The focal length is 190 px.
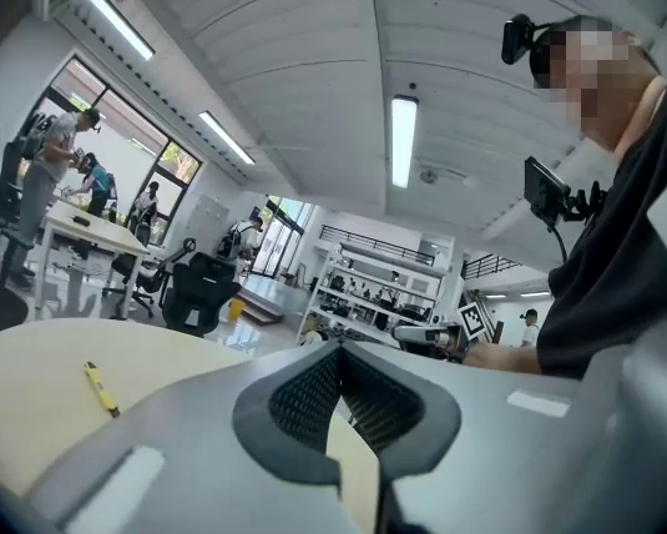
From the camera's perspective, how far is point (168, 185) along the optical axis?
3.081 meters

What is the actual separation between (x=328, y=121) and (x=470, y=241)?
308.9 cm

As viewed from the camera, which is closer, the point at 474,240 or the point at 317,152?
the point at 317,152

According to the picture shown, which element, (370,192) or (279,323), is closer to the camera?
(370,192)

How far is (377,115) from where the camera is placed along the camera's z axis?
1.373 metres

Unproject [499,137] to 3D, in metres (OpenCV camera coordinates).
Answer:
(1.560, -1.176, 1.160)

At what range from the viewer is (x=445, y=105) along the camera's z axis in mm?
1142

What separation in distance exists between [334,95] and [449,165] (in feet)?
5.014

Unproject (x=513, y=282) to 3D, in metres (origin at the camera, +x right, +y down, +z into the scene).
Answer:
(4.724, 0.525, 3.842)

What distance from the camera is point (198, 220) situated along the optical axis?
345.2 centimetres

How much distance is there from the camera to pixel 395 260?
3.063 metres

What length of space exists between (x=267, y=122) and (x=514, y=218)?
12.247ft

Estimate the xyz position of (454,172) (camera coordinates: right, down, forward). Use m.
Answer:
(1.382, -1.053, 1.756)

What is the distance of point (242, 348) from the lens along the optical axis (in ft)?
7.617

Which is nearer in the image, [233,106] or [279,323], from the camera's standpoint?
[233,106]

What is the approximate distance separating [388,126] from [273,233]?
3911 millimetres

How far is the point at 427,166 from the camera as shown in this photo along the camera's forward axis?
76.87 inches

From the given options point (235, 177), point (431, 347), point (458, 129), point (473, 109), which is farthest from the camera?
point (235, 177)

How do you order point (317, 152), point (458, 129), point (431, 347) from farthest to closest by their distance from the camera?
point (317, 152), point (458, 129), point (431, 347)

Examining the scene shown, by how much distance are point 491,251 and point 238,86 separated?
4727mm

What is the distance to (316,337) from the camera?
2623 millimetres

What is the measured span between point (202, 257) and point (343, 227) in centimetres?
440.1

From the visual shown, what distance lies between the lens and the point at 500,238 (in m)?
2.808
